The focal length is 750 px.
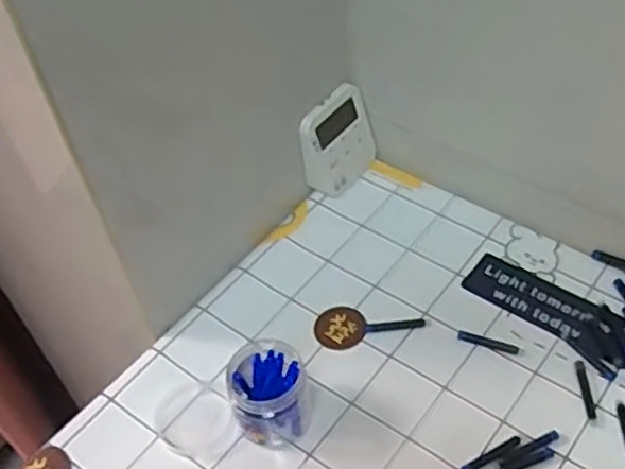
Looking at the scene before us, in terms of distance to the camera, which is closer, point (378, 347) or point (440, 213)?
point (378, 347)

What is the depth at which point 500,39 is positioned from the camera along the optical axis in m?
0.625

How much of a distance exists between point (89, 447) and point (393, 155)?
1.180ft

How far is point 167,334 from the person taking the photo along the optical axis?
591 mm

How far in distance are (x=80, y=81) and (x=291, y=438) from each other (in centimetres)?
26.8

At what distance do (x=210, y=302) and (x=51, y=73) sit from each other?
23.8 cm

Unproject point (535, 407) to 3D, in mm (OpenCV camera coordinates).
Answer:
(158, 123, 519)

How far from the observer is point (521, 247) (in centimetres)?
62.4

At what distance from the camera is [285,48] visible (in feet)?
1.948

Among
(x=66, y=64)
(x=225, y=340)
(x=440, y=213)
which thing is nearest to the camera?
(x=66, y=64)

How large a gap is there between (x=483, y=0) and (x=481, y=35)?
0.093 feet

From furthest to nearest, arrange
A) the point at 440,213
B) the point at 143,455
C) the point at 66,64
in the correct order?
the point at 440,213
the point at 143,455
the point at 66,64

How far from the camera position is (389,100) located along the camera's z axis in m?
0.672

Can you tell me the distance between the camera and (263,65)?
0.583 meters

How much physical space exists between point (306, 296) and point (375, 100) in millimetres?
192

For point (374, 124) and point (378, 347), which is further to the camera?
point (374, 124)

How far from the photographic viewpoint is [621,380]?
0.526m

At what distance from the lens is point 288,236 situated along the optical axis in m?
0.657

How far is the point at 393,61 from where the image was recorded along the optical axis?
65.4cm

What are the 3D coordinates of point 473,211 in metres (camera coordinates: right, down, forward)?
(0.142, -0.020, 0.656)

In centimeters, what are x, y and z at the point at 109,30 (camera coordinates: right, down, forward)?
(-11.6, -11.7, 45.3)

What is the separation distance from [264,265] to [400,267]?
4.47 inches

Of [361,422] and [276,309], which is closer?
[361,422]
